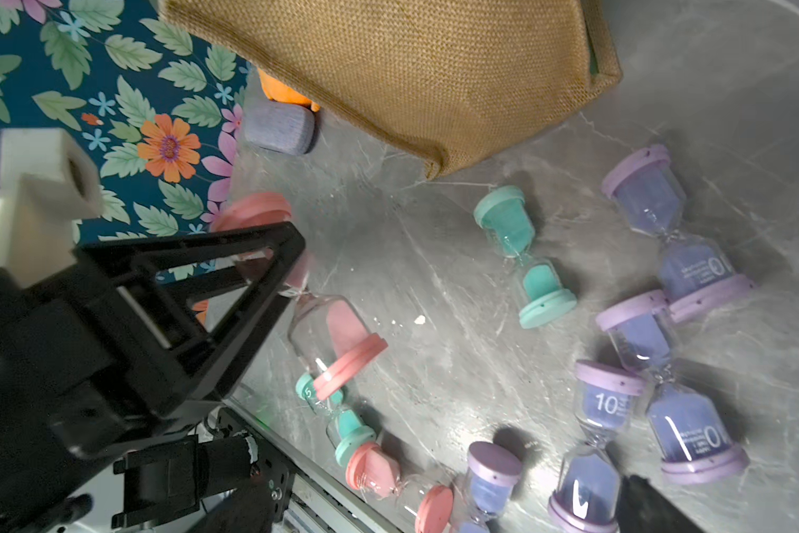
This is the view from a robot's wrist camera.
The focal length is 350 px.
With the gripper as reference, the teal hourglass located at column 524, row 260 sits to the right.
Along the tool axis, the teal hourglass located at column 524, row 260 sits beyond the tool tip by 222 mm.
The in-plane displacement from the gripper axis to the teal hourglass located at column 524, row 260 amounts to 77 mm right and 23 mm down.
